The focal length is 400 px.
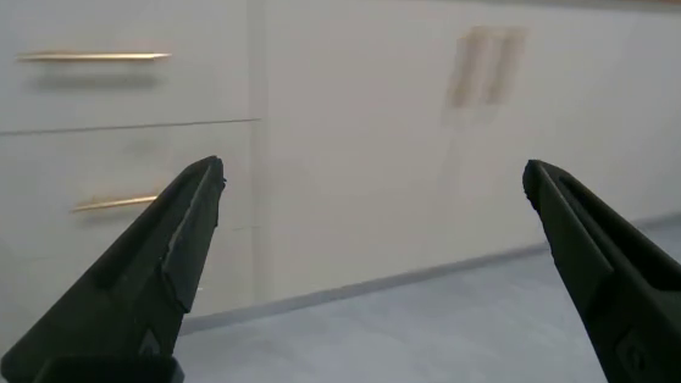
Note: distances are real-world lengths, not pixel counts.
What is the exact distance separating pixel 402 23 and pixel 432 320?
2.465 feet

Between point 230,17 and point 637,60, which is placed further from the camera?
point 637,60

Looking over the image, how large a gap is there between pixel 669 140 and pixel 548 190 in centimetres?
151.4

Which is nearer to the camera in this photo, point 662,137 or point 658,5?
point 658,5

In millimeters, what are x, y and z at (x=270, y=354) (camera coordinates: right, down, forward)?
(-163, 377, 934)

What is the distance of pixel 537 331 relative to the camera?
1091 mm

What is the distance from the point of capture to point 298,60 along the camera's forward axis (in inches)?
26.38

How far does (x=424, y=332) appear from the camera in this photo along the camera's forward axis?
103.5cm

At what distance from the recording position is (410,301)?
109.6cm

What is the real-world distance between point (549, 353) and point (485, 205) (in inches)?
16.56

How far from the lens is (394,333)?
3.343 ft

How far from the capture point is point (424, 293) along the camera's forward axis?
112.3 centimetres

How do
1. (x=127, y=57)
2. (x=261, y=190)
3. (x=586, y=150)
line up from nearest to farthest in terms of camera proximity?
(x=127, y=57) → (x=261, y=190) → (x=586, y=150)

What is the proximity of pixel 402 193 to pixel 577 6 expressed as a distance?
0.548 m

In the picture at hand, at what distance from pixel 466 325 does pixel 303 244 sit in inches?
19.77

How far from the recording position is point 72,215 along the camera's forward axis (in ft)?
2.232

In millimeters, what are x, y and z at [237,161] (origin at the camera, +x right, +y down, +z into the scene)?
(-193, -57, 746)

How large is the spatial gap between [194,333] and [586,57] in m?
1.123

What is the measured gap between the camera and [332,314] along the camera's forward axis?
1.033 meters

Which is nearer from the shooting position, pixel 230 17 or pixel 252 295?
pixel 230 17

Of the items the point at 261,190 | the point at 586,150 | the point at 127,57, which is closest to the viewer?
the point at 127,57

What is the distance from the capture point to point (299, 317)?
1.011 metres

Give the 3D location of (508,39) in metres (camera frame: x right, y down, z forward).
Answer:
(0.343, -0.312, 0.796)
